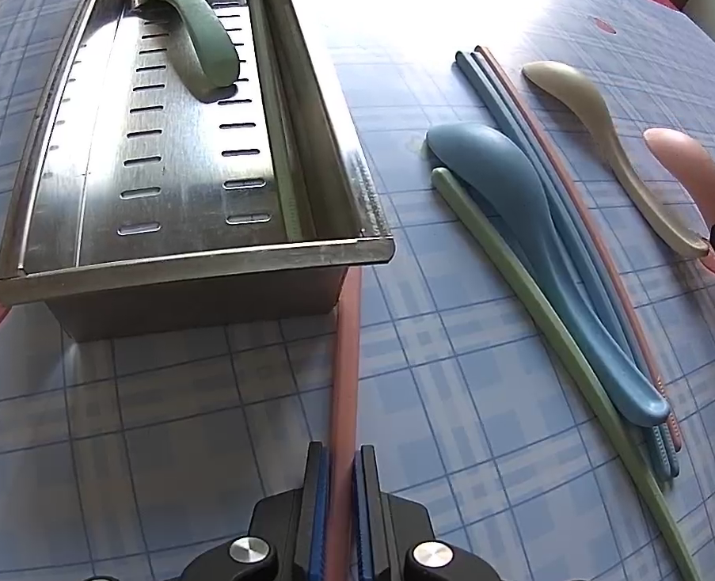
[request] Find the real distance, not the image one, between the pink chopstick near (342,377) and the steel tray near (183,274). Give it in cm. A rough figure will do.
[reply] Approx. 6 centimeters
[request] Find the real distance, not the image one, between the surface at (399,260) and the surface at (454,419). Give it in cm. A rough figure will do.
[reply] Approx. 6 centimeters
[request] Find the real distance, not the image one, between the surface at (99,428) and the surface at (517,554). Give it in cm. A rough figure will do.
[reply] Approx. 13 centimeters
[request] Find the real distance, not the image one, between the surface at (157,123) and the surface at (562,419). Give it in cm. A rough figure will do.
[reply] Approx. 19 centimeters
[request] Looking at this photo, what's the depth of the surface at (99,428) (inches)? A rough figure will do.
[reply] Approx. 5 inches
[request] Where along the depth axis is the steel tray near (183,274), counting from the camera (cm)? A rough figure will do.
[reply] Approx. 10 centimeters
